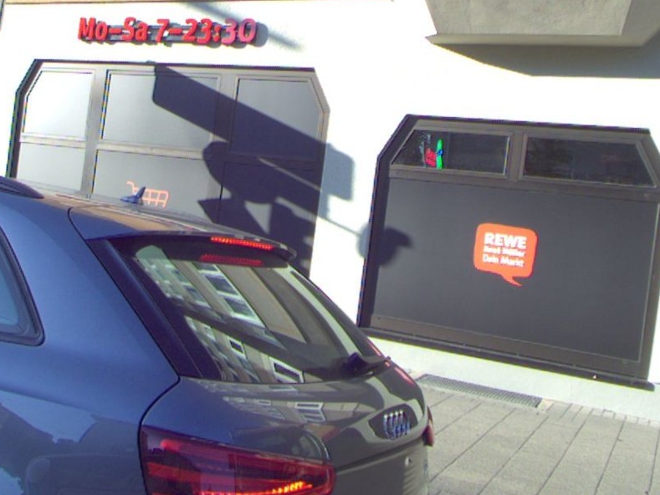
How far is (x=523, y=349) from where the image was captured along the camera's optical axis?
918cm

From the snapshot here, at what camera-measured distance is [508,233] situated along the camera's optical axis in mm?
9258

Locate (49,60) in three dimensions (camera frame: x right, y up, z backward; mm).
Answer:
(-4038, 2600, -11371)

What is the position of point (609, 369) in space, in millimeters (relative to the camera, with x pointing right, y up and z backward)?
(2743, -1166, -8902)

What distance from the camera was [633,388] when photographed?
28.7 ft

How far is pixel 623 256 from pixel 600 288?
0.39 m

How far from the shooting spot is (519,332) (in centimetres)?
920

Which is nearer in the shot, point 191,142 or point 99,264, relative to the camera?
point 99,264

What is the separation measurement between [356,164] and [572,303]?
8.92 feet

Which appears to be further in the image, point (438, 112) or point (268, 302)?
point (438, 112)

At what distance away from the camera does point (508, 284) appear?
924 cm

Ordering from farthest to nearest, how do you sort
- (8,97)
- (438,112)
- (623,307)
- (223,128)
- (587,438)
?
(8,97)
(223,128)
(438,112)
(623,307)
(587,438)

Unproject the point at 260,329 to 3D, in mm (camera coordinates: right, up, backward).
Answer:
(-255, -280, -2941)

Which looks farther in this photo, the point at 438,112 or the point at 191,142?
the point at 191,142

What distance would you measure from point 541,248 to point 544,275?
27 cm

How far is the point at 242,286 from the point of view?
2.61m

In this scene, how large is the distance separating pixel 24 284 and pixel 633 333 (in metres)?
7.07

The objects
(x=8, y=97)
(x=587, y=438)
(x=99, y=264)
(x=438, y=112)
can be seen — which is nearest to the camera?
(x=99, y=264)

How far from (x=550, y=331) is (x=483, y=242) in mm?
1118

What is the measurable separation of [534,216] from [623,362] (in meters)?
1.64

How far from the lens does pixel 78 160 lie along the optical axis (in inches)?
442

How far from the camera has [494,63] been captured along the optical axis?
9.30 meters

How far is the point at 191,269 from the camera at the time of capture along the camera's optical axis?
2.36 meters
